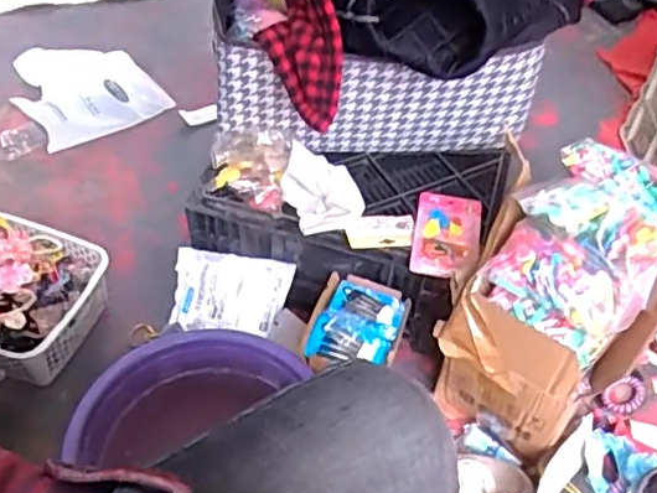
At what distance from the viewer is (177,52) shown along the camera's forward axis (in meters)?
1.46

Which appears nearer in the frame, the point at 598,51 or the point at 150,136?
the point at 150,136

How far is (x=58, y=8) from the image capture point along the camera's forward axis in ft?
5.34

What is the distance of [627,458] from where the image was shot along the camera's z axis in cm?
83.5

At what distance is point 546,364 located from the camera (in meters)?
0.71

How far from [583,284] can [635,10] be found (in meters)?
1.14

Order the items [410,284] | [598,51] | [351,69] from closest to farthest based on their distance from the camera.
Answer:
[351,69]
[410,284]
[598,51]

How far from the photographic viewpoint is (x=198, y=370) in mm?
871

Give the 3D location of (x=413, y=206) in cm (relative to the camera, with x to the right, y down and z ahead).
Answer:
(11.3, -5.4, 93.6)

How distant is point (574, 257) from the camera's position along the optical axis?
2.337ft

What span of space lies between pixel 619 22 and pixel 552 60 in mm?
240

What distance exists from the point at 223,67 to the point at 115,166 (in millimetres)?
490

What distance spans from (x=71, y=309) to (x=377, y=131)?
45.9cm

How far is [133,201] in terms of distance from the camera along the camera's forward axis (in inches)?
47.18

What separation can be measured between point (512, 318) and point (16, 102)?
1.00 meters

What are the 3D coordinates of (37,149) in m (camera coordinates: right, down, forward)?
(-0.501, -0.168, 1.216)

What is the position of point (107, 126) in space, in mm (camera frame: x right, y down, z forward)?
(-397, -215, 1267)

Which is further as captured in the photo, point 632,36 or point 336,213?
point 632,36

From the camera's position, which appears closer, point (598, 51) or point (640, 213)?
point (640, 213)

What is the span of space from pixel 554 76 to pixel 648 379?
73.0cm

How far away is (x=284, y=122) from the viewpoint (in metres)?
0.90

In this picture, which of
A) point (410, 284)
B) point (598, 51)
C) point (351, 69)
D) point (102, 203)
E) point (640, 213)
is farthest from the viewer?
point (598, 51)

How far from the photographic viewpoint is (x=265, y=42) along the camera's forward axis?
0.80 metres
